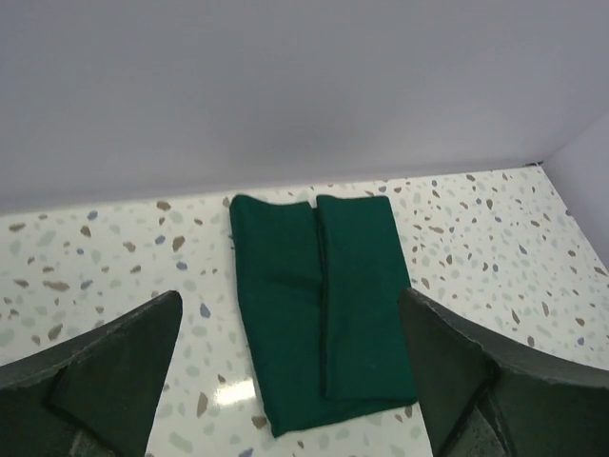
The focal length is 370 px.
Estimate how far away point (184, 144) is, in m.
0.488
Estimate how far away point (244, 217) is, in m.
0.547
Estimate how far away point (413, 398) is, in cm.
51.0
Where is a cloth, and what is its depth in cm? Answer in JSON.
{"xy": [314, 381], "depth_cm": 47.7}
